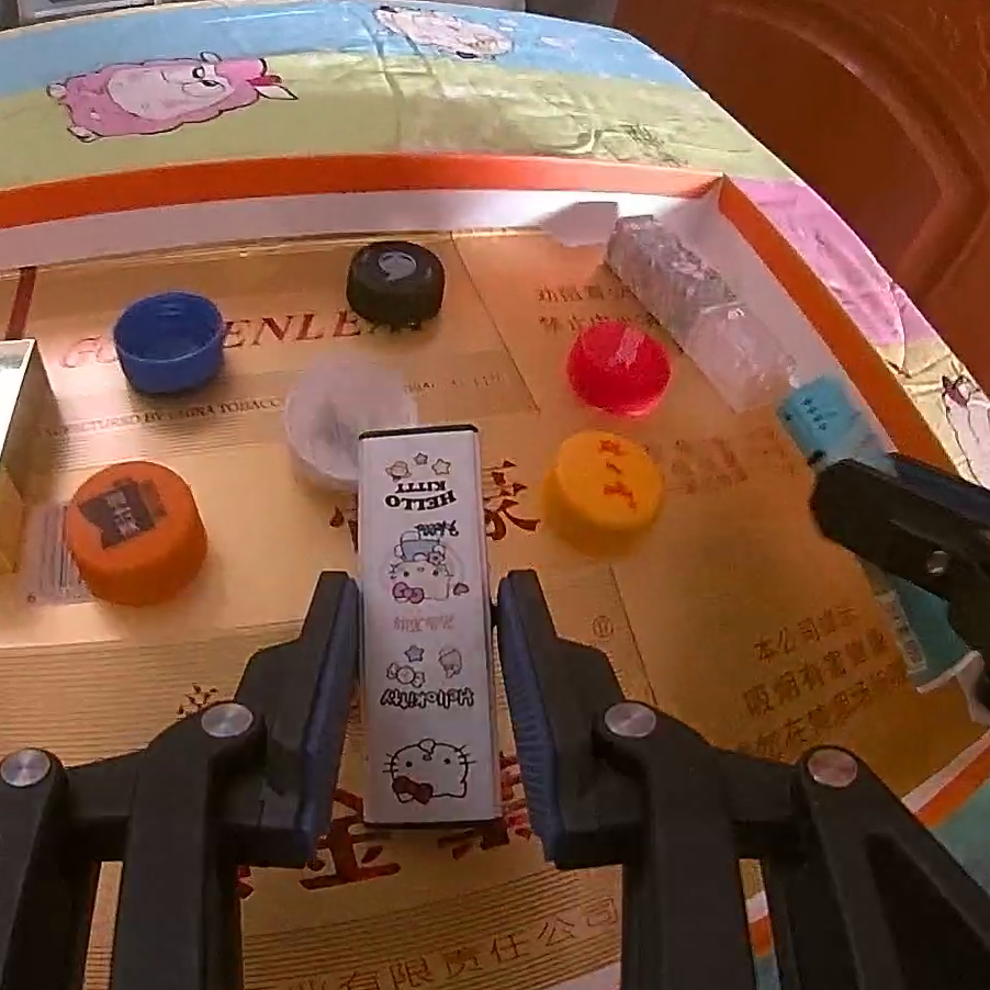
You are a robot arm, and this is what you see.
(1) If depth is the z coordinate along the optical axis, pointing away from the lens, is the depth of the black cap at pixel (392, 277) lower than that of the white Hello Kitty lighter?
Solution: No
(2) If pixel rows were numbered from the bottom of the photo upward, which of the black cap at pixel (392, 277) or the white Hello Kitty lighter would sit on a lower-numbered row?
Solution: The white Hello Kitty lighter
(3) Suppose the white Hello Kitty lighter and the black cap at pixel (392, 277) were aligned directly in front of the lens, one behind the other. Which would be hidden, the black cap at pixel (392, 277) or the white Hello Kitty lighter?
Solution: The black cap
